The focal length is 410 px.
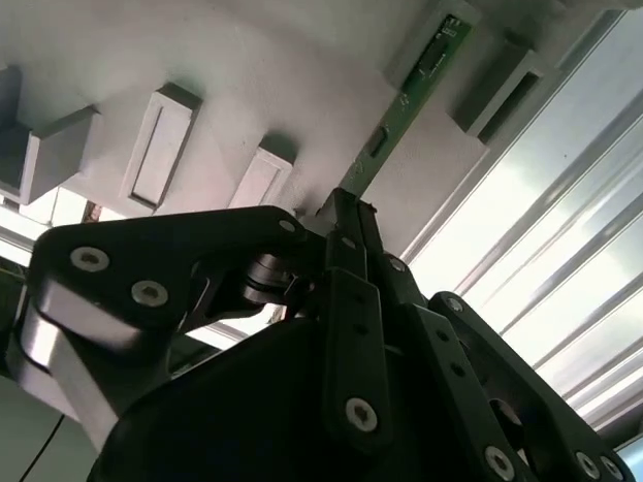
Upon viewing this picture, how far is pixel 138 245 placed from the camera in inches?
3.26

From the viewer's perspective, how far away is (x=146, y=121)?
17.2 cm

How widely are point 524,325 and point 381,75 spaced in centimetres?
17.2

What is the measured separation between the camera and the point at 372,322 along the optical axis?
8.9 cm

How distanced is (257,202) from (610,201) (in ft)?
0.57

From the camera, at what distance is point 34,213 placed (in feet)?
0.72

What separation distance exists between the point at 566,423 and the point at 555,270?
0.15 m

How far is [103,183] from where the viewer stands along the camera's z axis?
0.656 feet

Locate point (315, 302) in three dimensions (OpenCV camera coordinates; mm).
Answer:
(-2, 15, 100)

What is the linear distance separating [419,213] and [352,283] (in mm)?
114

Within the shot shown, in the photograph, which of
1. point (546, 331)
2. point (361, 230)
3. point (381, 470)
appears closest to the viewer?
point (381, 470)

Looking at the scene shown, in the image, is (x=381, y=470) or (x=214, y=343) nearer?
(x=381, y=470)

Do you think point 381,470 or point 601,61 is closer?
point 381,470

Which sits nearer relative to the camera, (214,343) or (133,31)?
(133,31)

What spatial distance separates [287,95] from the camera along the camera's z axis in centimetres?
17.4

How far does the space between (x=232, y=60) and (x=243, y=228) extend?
0.313 feet

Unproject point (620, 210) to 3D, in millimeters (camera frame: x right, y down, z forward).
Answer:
(150, -16, 203)

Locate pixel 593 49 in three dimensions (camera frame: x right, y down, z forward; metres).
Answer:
(0.112, -0.079, 0.166)

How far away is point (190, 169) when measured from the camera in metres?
0.19

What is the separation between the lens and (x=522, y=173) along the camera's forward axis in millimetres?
195

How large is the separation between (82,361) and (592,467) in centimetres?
9.9

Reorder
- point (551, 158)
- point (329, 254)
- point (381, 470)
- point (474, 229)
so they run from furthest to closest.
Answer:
1. point (474, 229)
2. point (551, 158)
3. point (329, 254)
4. point (381, 470)

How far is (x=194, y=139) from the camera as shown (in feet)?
0.61
